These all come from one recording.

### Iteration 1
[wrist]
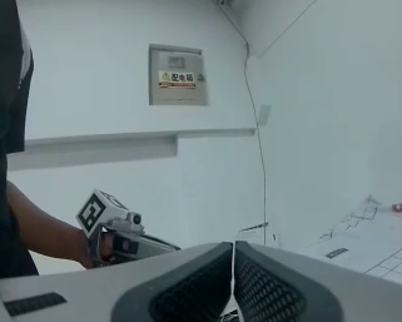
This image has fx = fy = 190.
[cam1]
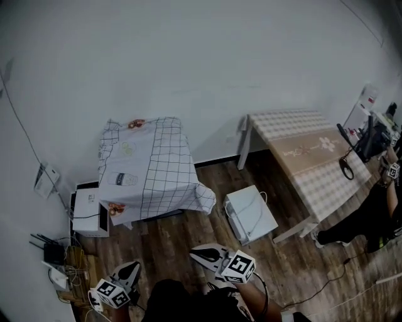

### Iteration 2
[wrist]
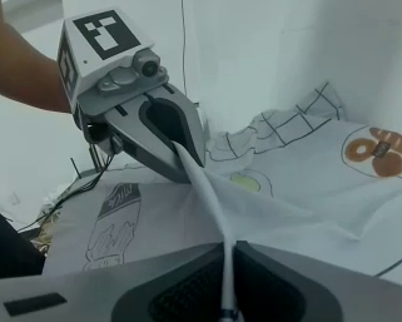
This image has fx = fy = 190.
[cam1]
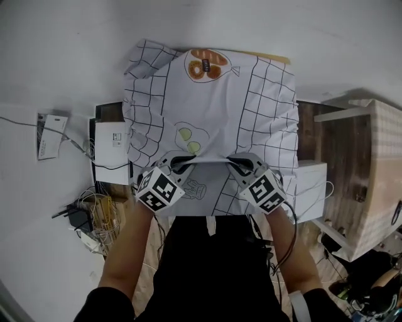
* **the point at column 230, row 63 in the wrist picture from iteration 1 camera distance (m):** 1.59
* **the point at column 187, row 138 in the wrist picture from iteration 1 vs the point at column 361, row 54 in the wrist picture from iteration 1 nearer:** point at column 361, row 54 in the wrist picture from iteration 1
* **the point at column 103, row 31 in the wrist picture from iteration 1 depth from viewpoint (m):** 1.29
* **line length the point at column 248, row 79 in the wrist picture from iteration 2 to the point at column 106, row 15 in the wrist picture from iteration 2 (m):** 0.62
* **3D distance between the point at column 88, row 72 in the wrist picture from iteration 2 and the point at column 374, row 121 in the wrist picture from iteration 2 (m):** 0.48
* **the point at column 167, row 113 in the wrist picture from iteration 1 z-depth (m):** 1.34
